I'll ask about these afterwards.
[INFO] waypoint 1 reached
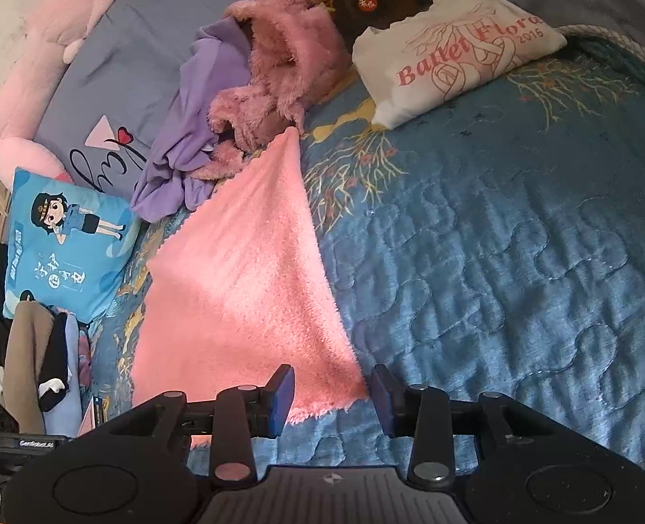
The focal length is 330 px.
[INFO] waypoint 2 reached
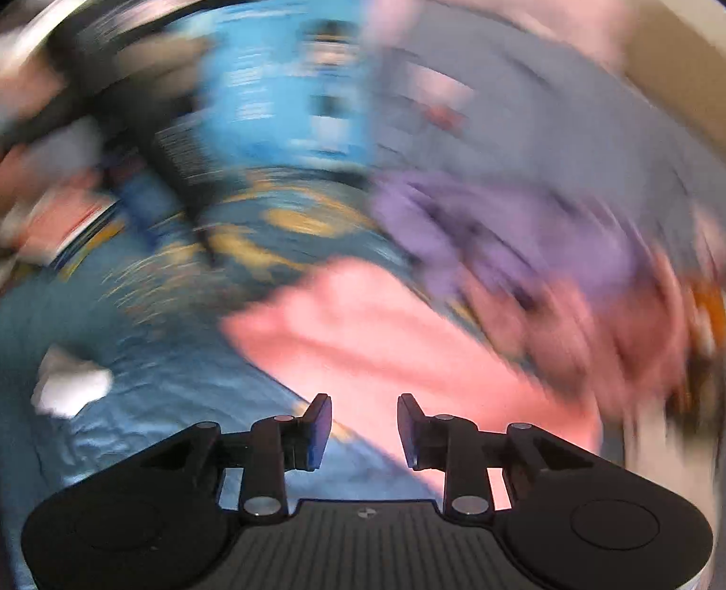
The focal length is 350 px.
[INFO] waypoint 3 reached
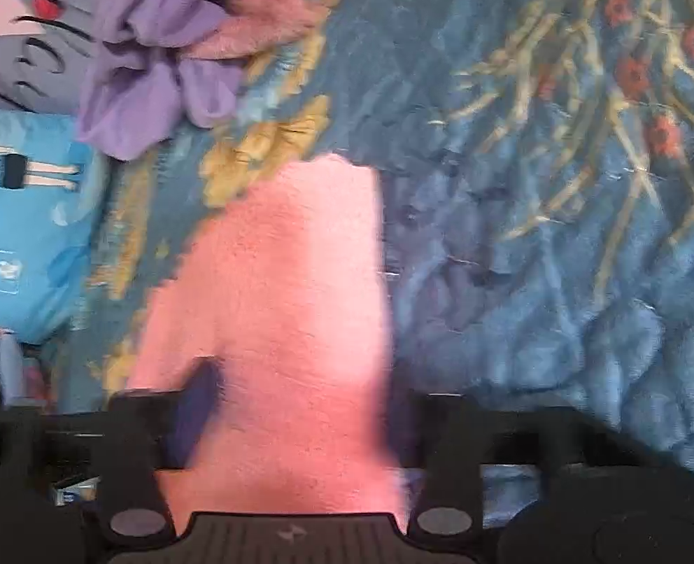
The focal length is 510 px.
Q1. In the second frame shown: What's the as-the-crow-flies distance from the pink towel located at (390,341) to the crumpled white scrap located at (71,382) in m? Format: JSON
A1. {"value_m": 0.235}

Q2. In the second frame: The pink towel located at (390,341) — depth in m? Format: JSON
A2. {"value_m": 0.274}

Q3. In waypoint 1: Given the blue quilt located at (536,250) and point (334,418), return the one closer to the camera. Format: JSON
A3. {"value": "blue quilt located at (536,250)"}

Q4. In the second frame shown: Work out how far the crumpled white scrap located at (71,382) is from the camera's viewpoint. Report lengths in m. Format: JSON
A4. {"value_m": 0.161}

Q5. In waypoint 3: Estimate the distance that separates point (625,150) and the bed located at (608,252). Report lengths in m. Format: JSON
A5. {"value_m": 0.028}

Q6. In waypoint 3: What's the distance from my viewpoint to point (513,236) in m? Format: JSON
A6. {"value_m": 0.142}

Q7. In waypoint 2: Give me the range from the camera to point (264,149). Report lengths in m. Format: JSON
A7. {"value_m": 0.583}

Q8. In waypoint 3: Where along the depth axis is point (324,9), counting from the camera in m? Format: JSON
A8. {"value_m": 0.272}

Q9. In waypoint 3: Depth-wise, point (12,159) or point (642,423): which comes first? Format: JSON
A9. {"value": "point (642,423)"}

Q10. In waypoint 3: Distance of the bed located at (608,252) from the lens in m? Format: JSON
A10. {"value_m": 0.118}

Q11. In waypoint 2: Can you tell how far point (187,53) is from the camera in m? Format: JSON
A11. {"value_m": 0.429}

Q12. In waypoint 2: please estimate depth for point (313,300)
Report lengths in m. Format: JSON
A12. {"value_m": 0.278}

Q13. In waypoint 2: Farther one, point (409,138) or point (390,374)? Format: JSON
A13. {"value": "point (409,138)"}

